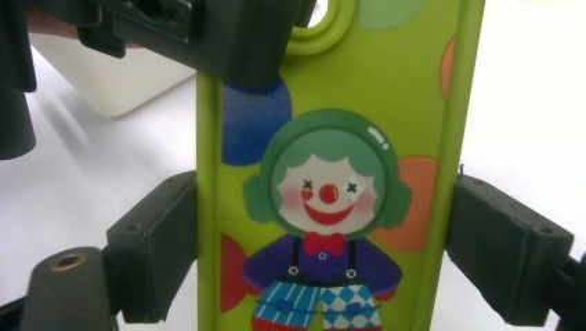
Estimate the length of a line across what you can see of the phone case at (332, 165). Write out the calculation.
Real size: about 6.7 cm
Opposite edges: (198, 165), (456, 165)
Size in the image = 456 - 198 = 258 px
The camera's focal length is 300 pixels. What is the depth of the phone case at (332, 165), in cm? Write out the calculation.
Depth = focal length * real size / size in the image = 300 * 6.7 / 258 = 7.8 cm
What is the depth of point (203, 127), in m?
0.075
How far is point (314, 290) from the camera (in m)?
0.084
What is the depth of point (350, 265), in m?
0.082
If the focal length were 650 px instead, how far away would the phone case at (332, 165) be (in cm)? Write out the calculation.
Depth = focal length * real size / size in the image = 650 * 6.7 / 258 = 16.9 cm
